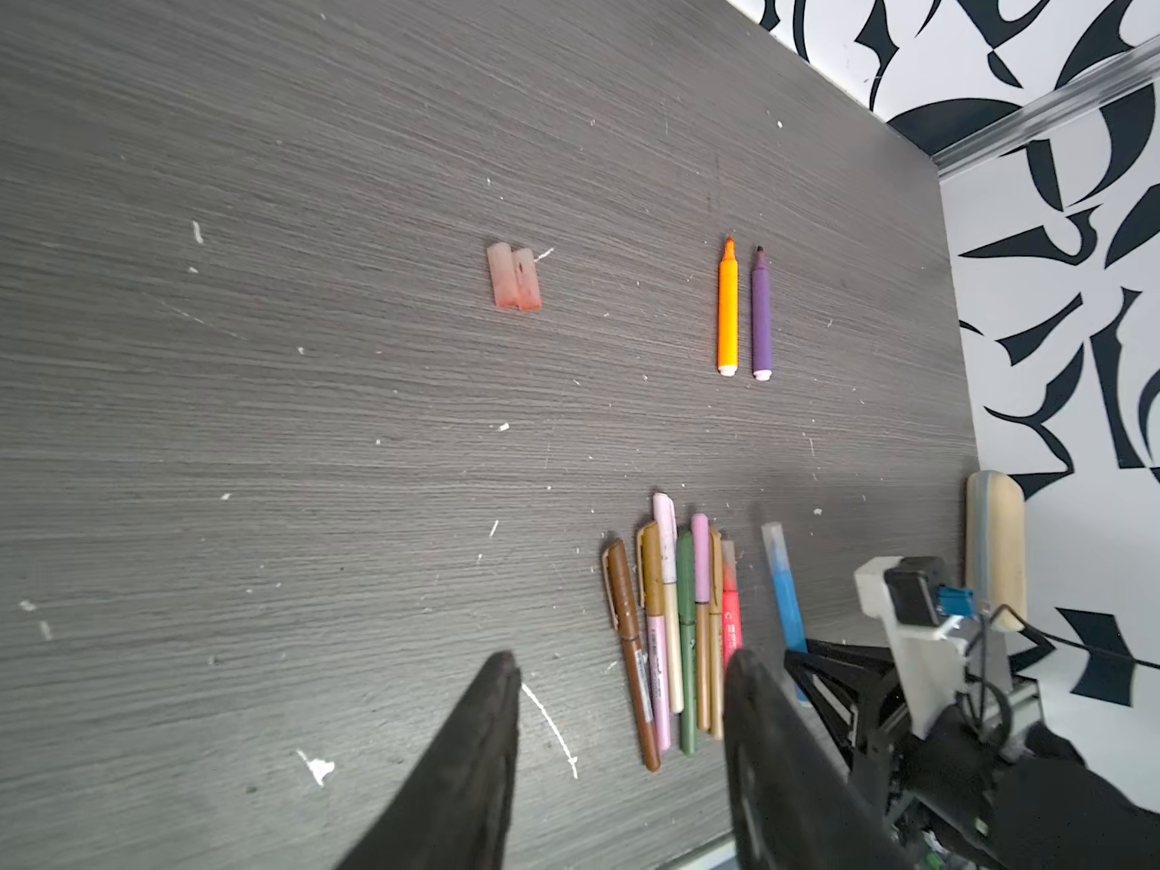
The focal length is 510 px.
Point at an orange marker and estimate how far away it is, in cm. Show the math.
Location: (730, 252)
Edge pixels: (727, 376), (728, 237)
Size in the image = sqrt((728 - 727)**2 + (376 - 237)**2) = 139 px
Real size ~ 12.2 cm
Depth = focal length * real size / size in the image = 510 * 12.2 / 139 = 44.8 cm
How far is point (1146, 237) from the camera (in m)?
0.647
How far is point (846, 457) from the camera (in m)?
0.531
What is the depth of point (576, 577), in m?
0.333
